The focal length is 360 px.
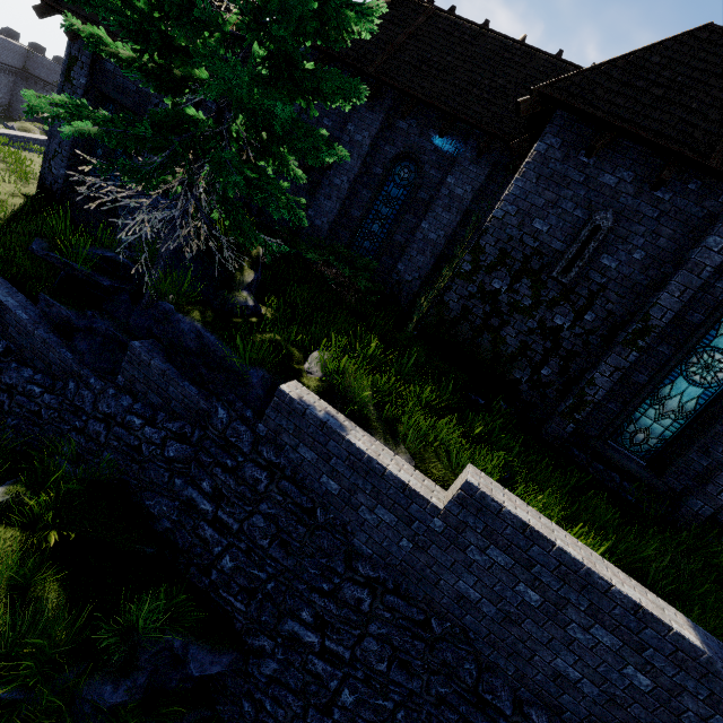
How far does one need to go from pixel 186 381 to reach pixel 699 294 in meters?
9.96

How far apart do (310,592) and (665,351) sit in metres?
8.28

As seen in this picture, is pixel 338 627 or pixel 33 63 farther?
pixel 33 63

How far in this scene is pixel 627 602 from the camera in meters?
4.38

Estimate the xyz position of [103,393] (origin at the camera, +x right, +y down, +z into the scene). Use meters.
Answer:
(-4.93, 0.61, 6.90)

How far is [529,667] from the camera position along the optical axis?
4.94 meters

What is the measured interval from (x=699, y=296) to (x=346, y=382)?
23.5 ft

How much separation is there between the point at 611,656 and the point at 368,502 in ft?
11.6

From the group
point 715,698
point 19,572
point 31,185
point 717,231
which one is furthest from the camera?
point 31,185

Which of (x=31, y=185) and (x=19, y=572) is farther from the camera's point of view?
(x=31, y=185)

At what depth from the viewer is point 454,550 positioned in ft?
16.6

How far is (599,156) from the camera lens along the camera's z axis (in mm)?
7512

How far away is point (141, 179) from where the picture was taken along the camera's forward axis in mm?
5258

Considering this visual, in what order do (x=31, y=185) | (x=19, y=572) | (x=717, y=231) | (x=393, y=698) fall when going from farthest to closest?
1. (x=31, y=185)
2. (x=717, y=231)
3. (x=393, y=698)
4. (x=19, y=572)

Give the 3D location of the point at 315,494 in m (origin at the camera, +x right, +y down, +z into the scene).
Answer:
(-0.72, 2.10, 5.73)

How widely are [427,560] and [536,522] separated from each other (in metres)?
1.61

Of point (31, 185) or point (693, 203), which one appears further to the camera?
point (31, 185)

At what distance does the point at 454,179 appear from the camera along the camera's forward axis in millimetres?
11102

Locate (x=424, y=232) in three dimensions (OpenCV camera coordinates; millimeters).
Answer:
(2018, -4162, 11633)

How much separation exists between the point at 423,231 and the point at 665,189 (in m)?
6.08

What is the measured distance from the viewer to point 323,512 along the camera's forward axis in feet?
18.7

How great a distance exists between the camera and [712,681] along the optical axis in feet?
13.8

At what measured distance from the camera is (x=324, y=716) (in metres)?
5.72
